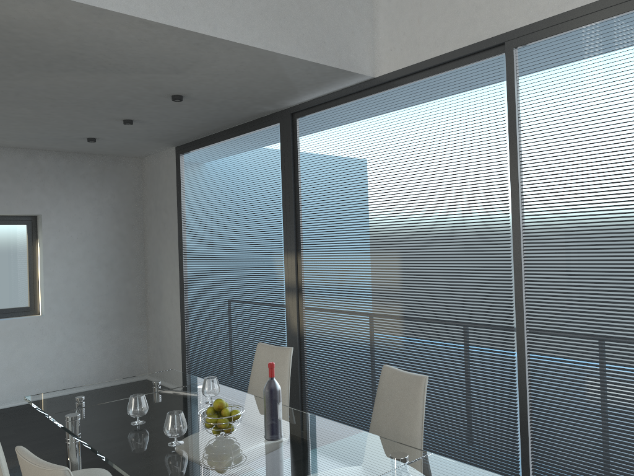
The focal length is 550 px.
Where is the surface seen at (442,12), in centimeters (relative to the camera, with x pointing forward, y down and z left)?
(334, -137, -77)

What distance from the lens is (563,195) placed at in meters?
2.80

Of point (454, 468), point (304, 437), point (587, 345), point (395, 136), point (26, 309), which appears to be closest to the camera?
point (454, 468)

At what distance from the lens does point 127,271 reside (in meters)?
6.56

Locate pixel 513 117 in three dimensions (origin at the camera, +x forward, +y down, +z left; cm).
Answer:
(300, -66, -108)

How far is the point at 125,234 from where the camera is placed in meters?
6.56

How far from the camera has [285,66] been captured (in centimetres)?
347

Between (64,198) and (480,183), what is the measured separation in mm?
4790

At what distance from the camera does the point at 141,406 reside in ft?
8.56

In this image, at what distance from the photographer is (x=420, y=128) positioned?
139 inches

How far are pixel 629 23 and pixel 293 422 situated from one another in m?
2.43

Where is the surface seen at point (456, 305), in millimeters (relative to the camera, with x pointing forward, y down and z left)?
(3311, 409, -842)

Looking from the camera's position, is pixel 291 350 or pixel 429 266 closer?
pixel 291 350

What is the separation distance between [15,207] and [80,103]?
7.42ft

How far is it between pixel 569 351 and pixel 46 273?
5297 millimetres

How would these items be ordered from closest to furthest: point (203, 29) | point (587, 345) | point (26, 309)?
point (587, 345) → point (203, 29) → point (26, 309)

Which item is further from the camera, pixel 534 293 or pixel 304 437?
pixel 534 293

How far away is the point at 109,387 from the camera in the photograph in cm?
337

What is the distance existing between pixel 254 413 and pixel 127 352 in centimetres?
430

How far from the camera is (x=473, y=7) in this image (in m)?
3.18

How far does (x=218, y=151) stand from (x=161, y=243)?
1.57 metres

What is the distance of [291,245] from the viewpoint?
450 cm

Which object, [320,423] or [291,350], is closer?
[320,423]
